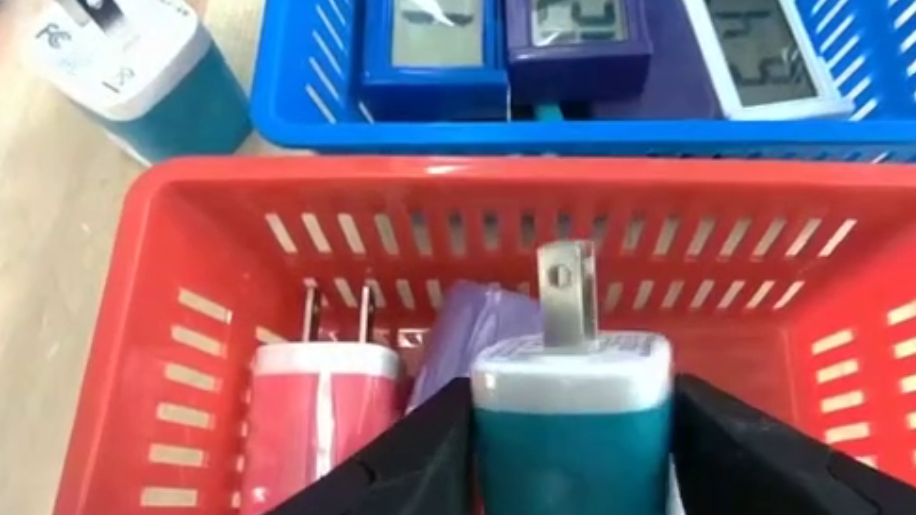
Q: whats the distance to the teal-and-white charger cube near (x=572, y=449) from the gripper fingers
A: 22 millimeters, roughly.
